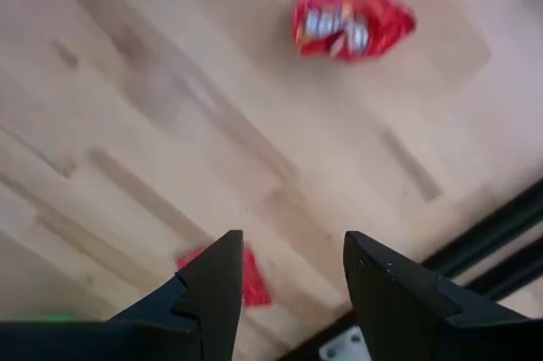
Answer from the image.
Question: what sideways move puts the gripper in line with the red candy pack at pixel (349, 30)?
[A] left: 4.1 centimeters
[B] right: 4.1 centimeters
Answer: B

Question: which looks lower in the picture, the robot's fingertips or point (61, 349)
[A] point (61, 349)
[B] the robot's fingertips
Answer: A

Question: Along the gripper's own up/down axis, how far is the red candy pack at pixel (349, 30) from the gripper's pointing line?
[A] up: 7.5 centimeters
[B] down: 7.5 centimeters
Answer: A

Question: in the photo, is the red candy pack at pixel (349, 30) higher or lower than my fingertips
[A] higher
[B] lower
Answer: A

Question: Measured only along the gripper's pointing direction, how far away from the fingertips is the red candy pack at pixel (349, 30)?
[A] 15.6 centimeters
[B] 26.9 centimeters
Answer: A

